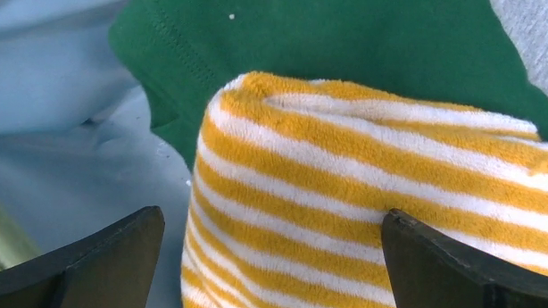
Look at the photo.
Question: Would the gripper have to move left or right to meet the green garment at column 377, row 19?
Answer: right

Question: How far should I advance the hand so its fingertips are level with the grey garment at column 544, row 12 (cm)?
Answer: 10.0 cm

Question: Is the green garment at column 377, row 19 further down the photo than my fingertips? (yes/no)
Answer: no

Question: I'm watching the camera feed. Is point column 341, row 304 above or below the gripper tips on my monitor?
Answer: below

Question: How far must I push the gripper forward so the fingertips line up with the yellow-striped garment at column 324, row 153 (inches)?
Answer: 0.4 in

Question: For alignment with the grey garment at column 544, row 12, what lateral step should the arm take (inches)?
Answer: 5.4 in to the right

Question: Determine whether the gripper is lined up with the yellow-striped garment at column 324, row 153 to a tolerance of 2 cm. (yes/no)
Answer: no

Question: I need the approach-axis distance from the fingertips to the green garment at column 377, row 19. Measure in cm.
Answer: 7.2 cm

